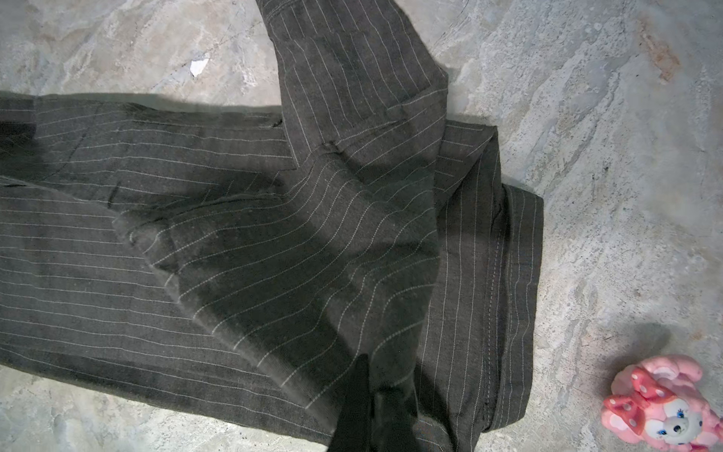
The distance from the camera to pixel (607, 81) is 21.0 centimetres.
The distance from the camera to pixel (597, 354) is 20.5 centimetres.
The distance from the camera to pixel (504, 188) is 19.8 centimetres.
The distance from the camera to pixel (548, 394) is 20.8 centimetres.
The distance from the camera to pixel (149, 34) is 25.7 centimetres.
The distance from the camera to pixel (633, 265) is 20.4 centimetres.
